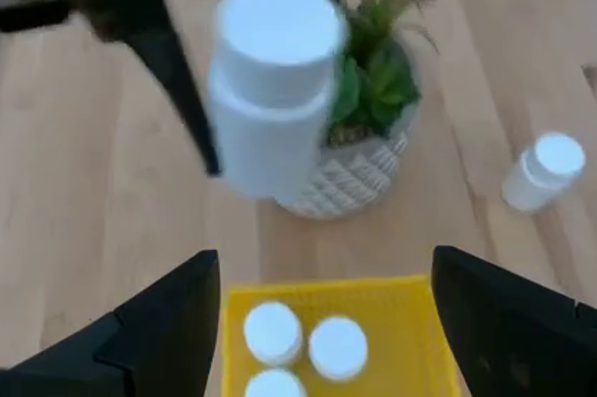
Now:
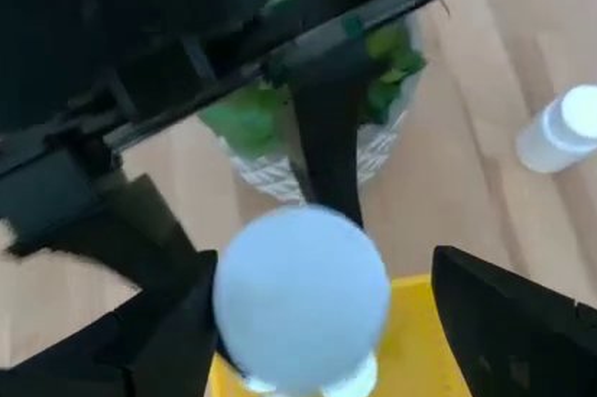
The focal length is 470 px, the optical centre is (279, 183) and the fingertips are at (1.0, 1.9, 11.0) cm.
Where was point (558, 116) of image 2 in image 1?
[533, 157]
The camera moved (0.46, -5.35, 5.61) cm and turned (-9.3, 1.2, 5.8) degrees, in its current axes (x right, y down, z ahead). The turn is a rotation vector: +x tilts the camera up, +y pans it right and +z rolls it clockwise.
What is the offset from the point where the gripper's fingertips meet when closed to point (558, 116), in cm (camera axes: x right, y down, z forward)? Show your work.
Same point in image 1: (533, 157)
Lens distortion: small
Corrected for the turn = (533, 157) rotated by (9.3, -1.2, -5.8) degrees = (519, 54)
Disparity in y = 54 - 116 = -62 px
Pixels from centre = 54 - 183 = -129 px
Depth = (focal length · move down - pixels from centre · move ahead) / disparity = (470 · (-5.35) - (-129) · 5.61) / (-62) = (-2514.5 - (-723.69)) / (-62) = -1790.81 / (-62) = 28.9 cm
Right of the camera ≈ 17.4 cm
Down from the camera ≈ -4.2 cm
From the fingertips = (right, down, depth) - fingertips = (17.4, -4.2, 28.9) - (1.0, 1.9, 11.0) = (16.4, -6.1, 17.9) cm
If I closed now, would that point be between the fingertips? no
